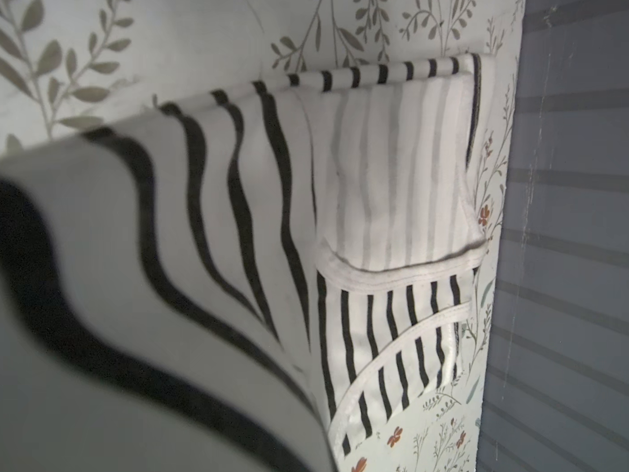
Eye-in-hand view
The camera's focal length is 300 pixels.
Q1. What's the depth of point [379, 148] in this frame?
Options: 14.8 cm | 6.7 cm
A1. 14.8 cm

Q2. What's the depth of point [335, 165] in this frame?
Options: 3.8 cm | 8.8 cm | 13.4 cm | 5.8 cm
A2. 13.4 cm

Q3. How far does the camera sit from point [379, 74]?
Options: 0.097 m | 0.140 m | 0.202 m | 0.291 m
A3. 0.140 m

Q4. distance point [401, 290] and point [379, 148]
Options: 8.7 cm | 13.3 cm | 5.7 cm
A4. 8.7 cm

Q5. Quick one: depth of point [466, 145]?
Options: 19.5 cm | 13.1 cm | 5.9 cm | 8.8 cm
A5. 19.5 cm

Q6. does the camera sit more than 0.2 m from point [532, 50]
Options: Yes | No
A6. Yes

